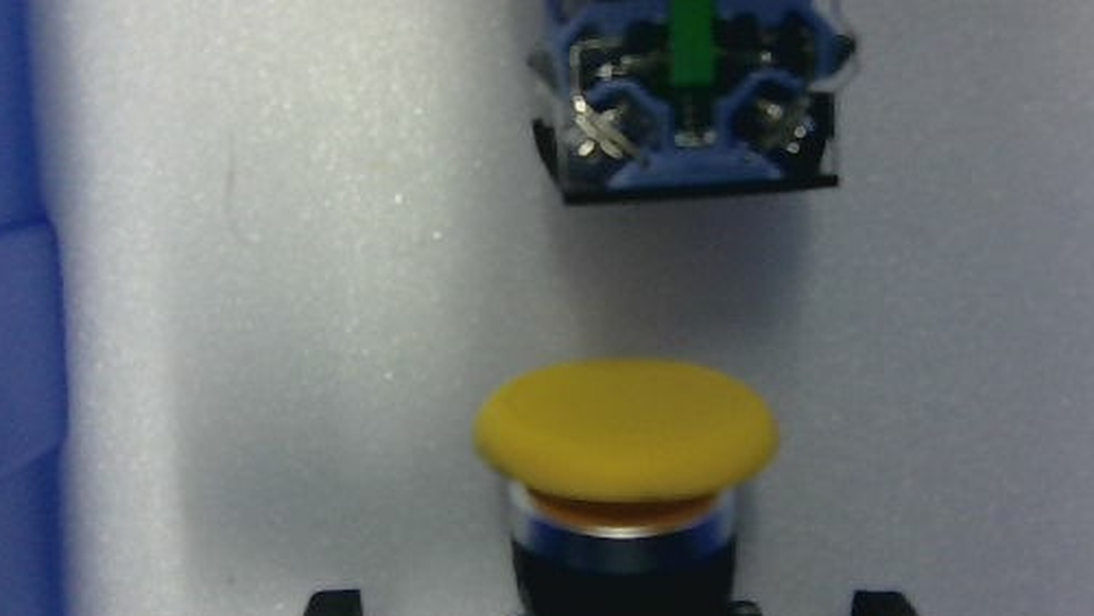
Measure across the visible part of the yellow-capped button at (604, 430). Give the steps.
Actual size ≈ 4.1 cm
Edge pixels: (477, 430), (776, 430)
Size in the image = 776 - 477 = 299 px
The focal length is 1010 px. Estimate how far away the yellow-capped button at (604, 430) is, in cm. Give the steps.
Depth = focal length * actual size / size in the image = 1010 * 4.1 / 299 = 13.8 cm
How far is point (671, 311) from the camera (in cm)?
15.0
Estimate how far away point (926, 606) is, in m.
0.157
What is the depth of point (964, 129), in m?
0.145
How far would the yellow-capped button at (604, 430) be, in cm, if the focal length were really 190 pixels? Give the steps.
Depth = focal length * actual size / size in the image = 190 * 4.1 / 299 = 2.6 cm
